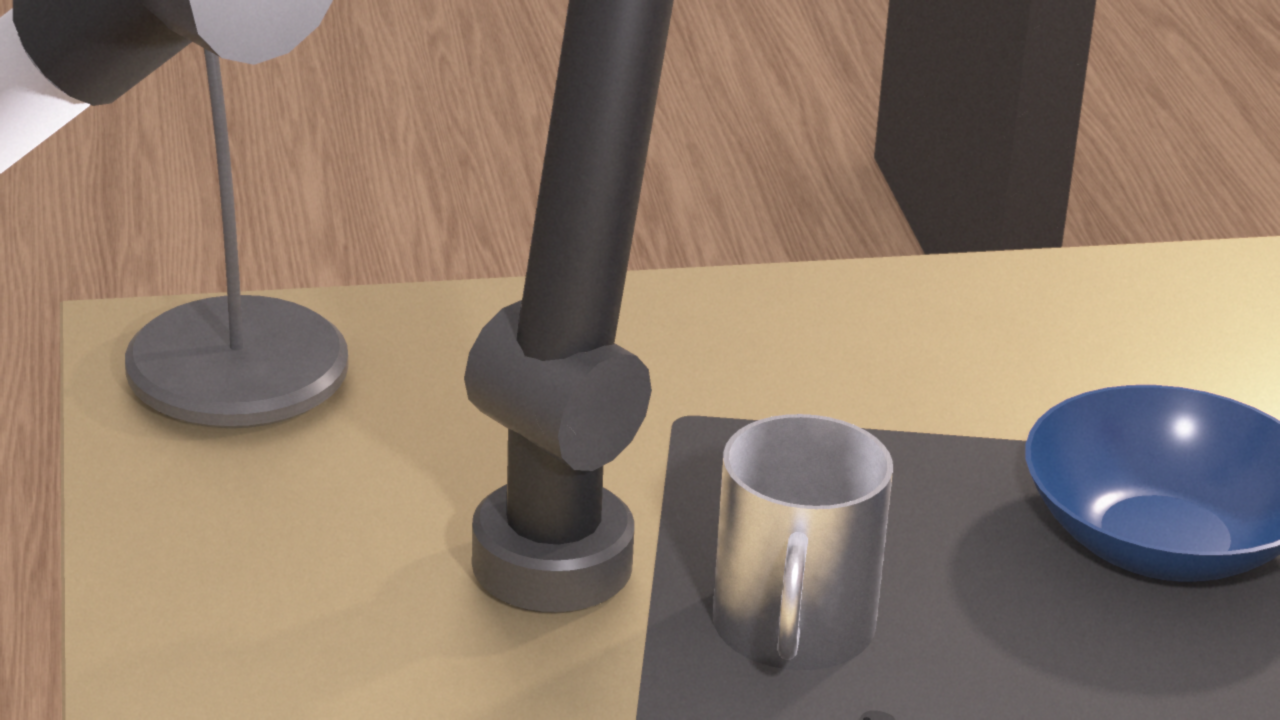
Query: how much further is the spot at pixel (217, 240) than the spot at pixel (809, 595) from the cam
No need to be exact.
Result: 181 cm
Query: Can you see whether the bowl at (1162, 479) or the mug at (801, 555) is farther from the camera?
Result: The bowl
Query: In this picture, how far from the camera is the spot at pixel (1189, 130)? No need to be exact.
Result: 360 cm
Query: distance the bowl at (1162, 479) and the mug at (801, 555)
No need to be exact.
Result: 31 cm
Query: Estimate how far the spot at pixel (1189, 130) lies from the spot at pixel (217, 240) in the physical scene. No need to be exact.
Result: 126 cm
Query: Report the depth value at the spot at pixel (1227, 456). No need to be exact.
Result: 161 cm
